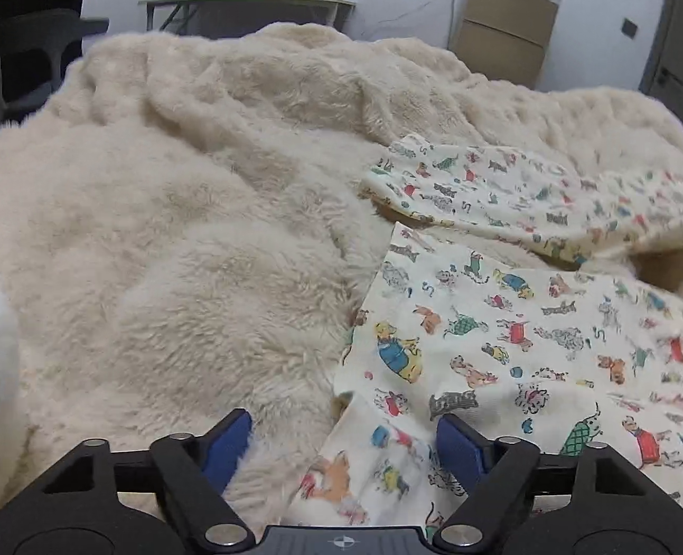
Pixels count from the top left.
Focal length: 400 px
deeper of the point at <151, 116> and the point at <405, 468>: The point at <151, 116>.
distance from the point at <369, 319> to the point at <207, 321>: 0.076 m.
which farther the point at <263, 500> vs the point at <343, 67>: The point at <343, 67>.
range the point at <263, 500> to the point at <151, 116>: 0.413 m.
